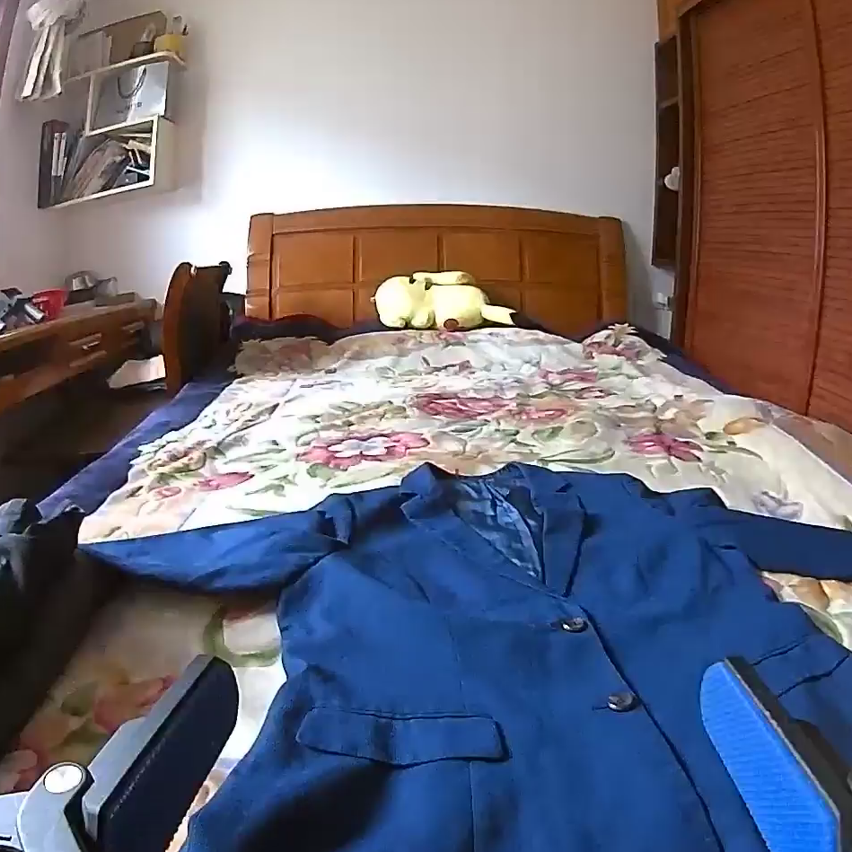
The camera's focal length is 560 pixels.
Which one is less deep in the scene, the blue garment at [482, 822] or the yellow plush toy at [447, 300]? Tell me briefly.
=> The blue garment, I think.
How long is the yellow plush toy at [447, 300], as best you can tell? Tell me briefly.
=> Approximately 0.36 m.
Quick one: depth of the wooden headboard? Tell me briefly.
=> Depth: 1.86 m.
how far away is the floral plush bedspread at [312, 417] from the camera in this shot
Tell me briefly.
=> Estimated at 1.02 m.
